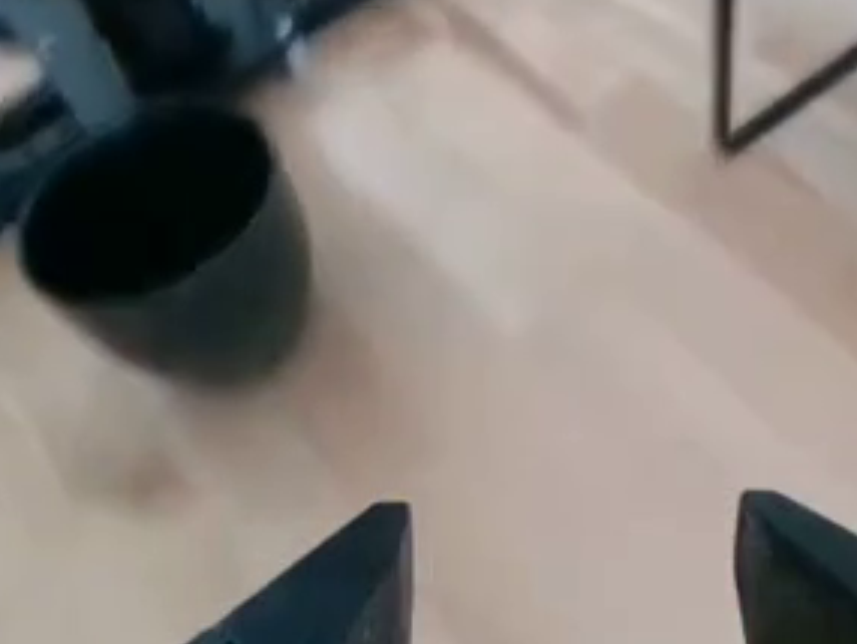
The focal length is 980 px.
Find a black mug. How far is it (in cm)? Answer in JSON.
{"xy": [160, 233], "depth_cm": 42.6}
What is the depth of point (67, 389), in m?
0.446
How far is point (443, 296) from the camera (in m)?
0.430
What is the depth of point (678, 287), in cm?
40.8
